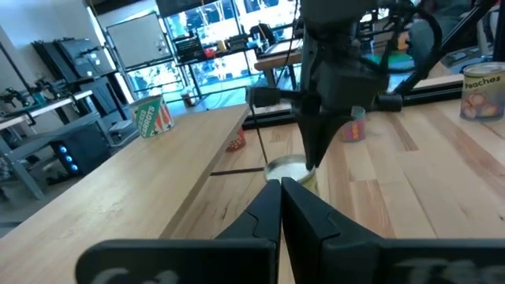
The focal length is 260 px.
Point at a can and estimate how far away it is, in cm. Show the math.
Location: (483, 94)
Opposite edges: (481, 121), (485, 62)
Span in pixels = sqrt((485 - 481)**2 + (121 - 62)**2) = 59 px
Physical span ~ 11.1 cm
Depth = focal length * physical span / span in pixels = 260 * 11.1 / 59 = 48.9 cm
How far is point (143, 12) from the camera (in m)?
3.954
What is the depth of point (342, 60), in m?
0.269
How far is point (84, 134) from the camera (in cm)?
297.6
